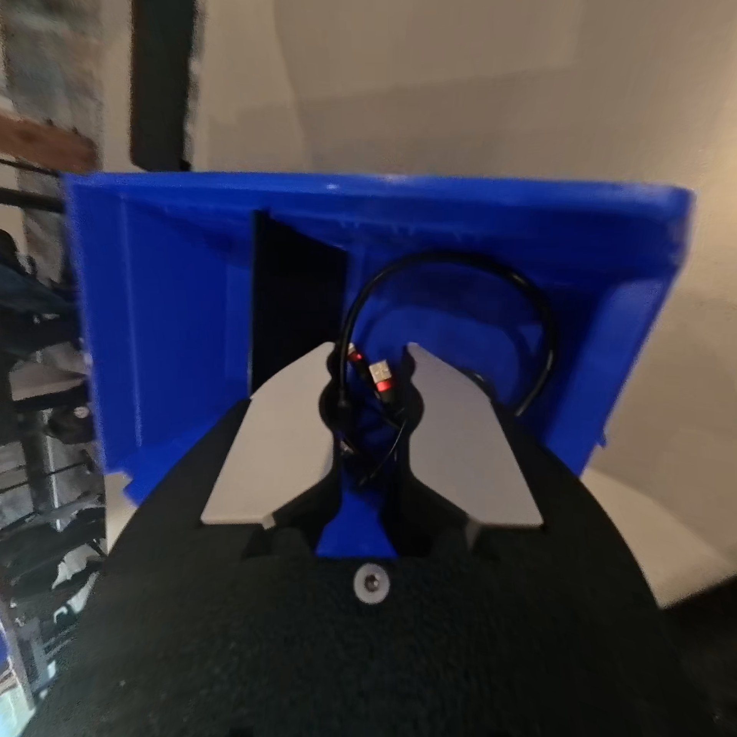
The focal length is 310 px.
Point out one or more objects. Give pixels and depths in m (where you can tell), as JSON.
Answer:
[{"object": "black divider", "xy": [295, 299], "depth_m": 0.167}, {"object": "black usb cable", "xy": [458, 259]}, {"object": "blue bin", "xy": [167, 319], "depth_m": 0.245}]

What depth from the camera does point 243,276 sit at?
10.41 inches

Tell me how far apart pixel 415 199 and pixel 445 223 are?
0.060ft

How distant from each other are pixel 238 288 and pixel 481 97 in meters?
0.216

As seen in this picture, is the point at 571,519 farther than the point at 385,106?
No

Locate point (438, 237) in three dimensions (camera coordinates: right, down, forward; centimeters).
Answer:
(2.6, -4.8, 11.2)

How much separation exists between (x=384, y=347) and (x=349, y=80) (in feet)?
0.533

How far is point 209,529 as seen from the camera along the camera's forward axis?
0.061m

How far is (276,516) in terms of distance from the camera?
0.208ft

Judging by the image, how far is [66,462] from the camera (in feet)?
10.832

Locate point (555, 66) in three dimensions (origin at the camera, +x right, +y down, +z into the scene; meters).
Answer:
(0.082, -0.133, 0.136)

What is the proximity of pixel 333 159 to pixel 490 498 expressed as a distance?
21.9 centimetres

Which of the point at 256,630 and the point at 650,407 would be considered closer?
the point at 256,630

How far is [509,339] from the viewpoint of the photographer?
0.165 m

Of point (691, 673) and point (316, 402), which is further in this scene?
point (691, 673)

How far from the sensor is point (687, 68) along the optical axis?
117 millimetres

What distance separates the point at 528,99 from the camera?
0.144m

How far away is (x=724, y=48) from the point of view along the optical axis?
111 millimetres
